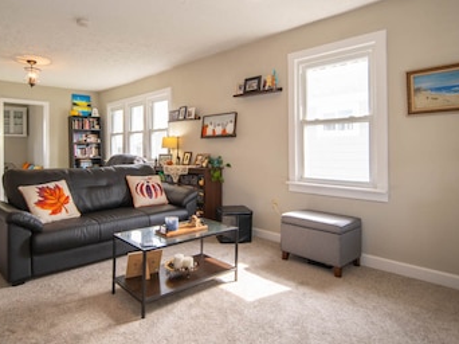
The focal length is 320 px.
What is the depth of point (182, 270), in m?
2.562
